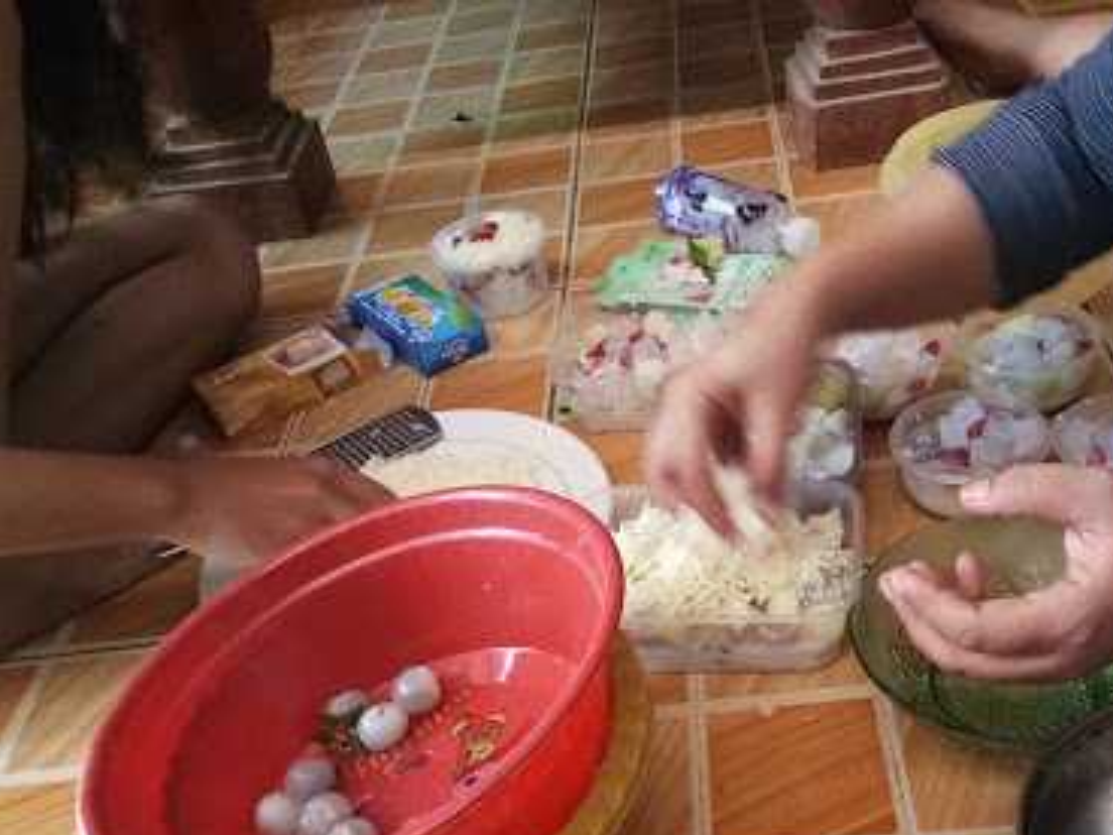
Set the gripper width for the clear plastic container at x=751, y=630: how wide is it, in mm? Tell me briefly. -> The width across the clear plastic container at x=751, y=630 works out to 138 mm.
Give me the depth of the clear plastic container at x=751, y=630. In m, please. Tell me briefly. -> The z-distance from the camera to the clear plastic container at x=751, y=630 is 1.122 m.
